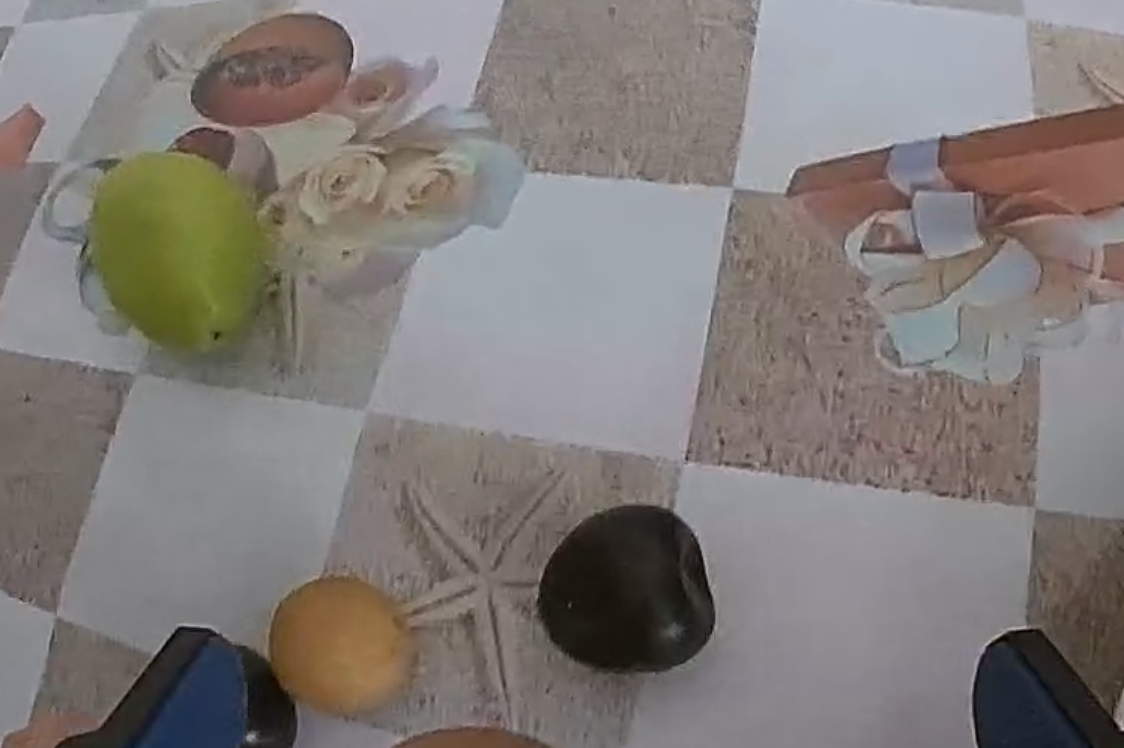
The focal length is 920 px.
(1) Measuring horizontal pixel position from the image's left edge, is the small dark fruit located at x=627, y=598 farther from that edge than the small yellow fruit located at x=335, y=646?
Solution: yes
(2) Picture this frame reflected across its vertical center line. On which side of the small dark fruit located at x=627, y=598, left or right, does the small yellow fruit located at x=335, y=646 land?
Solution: right
